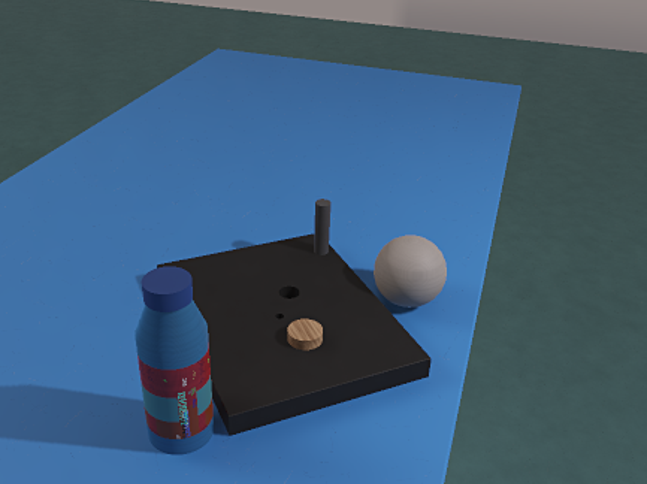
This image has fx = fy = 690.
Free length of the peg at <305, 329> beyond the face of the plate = 0.9 centimetres
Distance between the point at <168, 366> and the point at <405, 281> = 23.3 centimetres
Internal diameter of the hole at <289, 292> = 1.8 centimetres
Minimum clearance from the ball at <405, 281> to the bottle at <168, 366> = 18.7 centimetres
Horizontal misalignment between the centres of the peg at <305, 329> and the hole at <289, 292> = 6.5 centimetres
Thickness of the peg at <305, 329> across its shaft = 2.8 centimetres
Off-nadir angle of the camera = 59 degrees
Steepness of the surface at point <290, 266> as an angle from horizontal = 0 degrees
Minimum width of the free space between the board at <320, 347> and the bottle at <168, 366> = 0.7 centimetres
